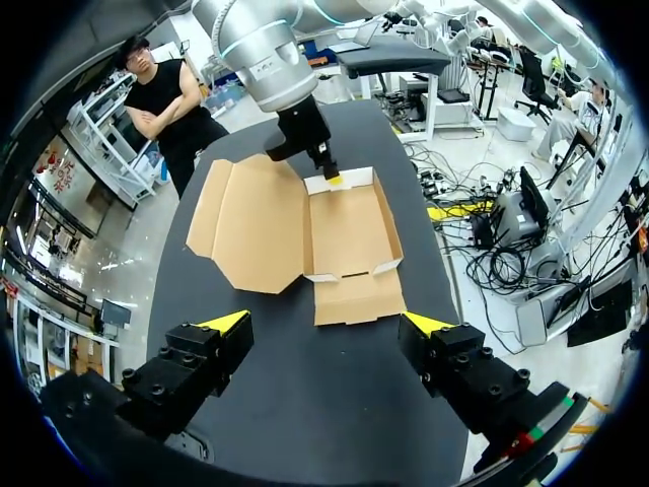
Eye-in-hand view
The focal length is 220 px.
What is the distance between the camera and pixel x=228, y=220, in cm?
29.9
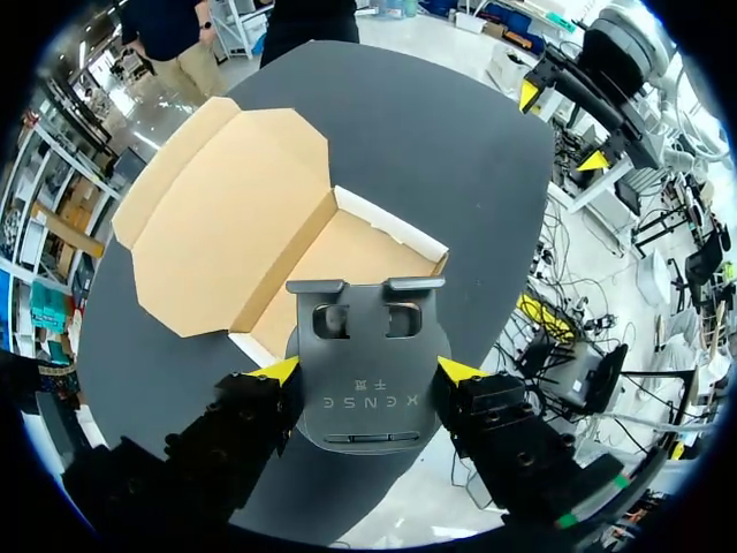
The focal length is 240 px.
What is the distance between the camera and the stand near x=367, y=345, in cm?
9.5
